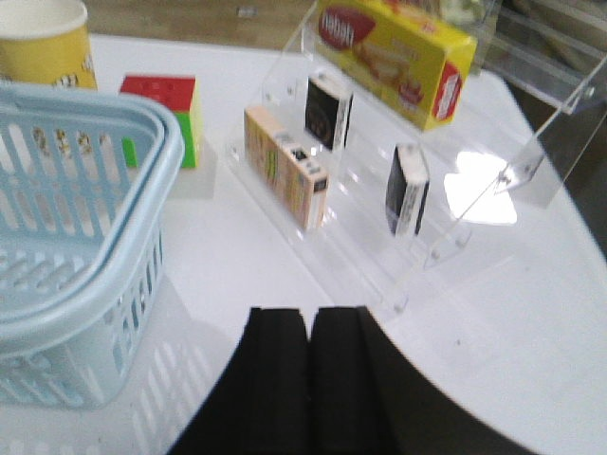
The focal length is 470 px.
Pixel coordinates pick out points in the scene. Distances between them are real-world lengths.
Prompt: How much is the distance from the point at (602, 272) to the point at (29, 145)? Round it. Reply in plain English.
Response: distance from the point at (602, 272) to the point at (29, 145) is roughly 61 centimetres

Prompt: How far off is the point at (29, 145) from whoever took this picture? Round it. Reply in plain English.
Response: Seen from the camera, the point at (29, 145) lies at a depth of 40 centimetres.

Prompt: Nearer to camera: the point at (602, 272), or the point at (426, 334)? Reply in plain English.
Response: Out of the point at (602, 272) and the point at (426, 334), closest to the camera is the point at (426, 334).

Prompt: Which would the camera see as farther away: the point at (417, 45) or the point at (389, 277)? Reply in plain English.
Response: Out of the point at (417, 45) and the point at (389, 277), the one further from the camera is the point at (389, 277).

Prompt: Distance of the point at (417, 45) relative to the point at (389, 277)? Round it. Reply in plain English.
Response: Measured point to point, the point at (389, 277) and the point at (417, 45) are 24 centimetres apart.

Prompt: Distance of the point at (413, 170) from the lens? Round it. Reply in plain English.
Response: The point at (413, 170) appears at a camera distance of 40 centimetres.

